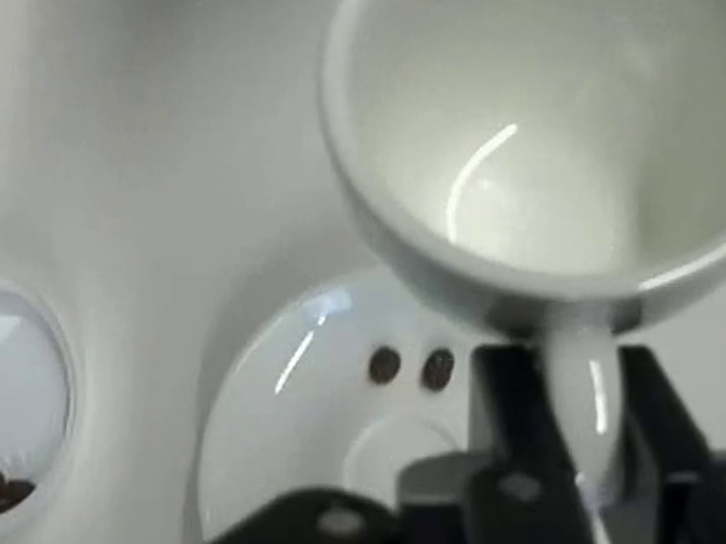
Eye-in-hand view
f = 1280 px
true distance the point at (x=147, y=2) to the point at (x=611, y=415) ... 31.5 cm
camera-to-point at (x=361, y=100) distance ... 16.6 cm
the point at (x=147, y=2) distance from lens ... 42.7 cm
the point at (x=611, y=415) depth ... 14.8 cm
the point at (x=279, y=142) vs the point at (x=691, y=189) farther ... the point at (x=279, y=142)
depth of the point at (x=352, y=333) ... 37.9 cm
the point at (x=156, y=67) z distance from camera ... 42.3 cm
